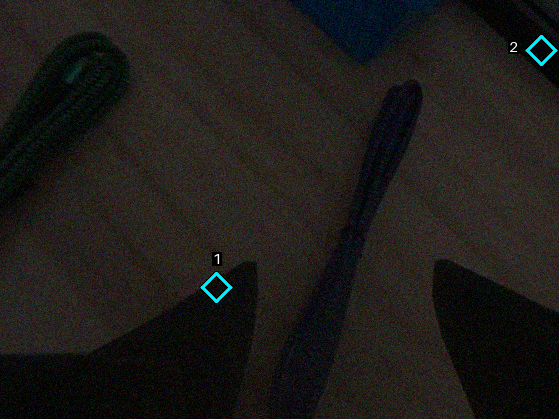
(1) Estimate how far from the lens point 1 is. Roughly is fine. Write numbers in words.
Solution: Nine centimetres
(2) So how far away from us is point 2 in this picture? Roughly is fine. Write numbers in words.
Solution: Twenty-two centimetres
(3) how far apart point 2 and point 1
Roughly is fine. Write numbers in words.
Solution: Twenty-five centimetres
